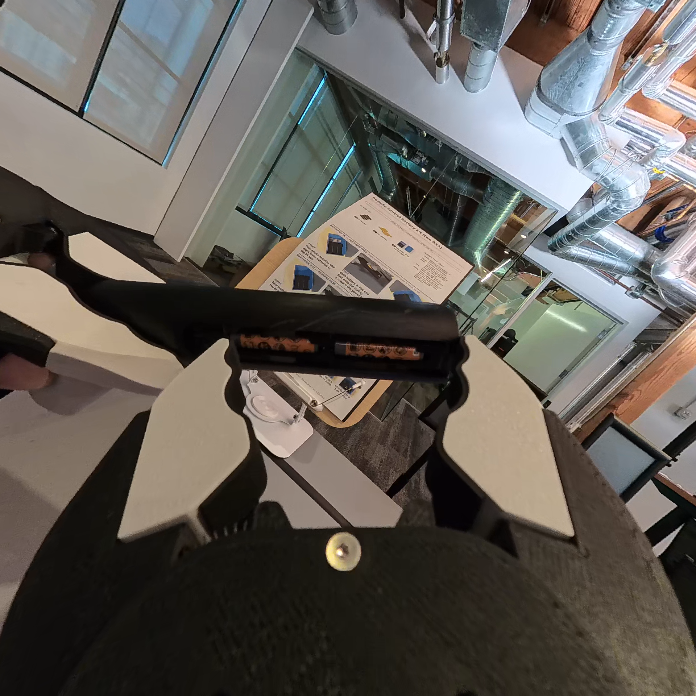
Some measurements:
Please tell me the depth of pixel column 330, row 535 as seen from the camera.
I'd say 0.05m.
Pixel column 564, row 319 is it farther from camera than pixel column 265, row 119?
yep
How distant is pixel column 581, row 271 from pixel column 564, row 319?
roughly 0.64m
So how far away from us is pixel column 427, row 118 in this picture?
Depth: 2.54m.
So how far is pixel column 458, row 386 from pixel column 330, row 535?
approx 0.06m
